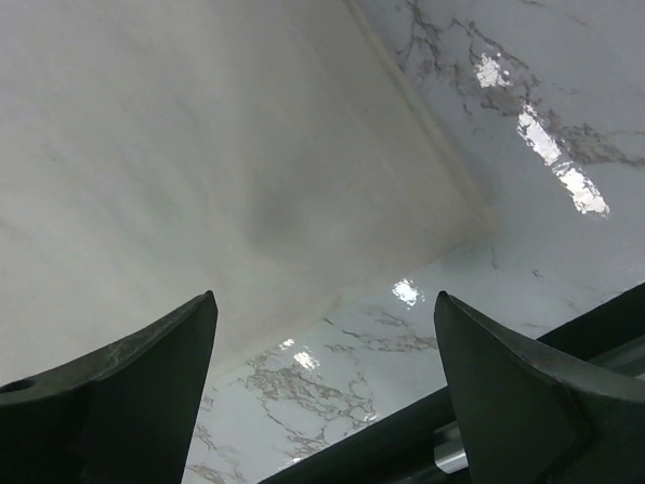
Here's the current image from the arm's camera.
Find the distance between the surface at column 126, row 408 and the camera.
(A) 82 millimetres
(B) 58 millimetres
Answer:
(A) 82 millimetres
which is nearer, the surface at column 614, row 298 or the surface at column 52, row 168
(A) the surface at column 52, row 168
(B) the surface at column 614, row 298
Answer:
(B) the surface at column 614, row 298
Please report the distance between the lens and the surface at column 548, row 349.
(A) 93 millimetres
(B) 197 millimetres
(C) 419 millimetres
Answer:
(A) 93 millimetres
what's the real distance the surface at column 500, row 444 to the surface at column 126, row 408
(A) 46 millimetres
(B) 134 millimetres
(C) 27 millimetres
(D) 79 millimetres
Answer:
(D) 79 millimetres
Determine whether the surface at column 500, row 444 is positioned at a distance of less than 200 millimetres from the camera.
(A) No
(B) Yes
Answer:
(B) Yes
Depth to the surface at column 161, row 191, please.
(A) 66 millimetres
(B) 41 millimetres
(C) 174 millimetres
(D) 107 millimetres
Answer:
(C) 174 millimetres
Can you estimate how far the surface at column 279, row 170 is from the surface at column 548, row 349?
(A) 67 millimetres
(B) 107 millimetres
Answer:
(B) 107 millimetres
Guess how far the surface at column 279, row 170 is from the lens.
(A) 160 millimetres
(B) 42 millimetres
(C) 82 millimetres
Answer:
(A) 160 millimetres
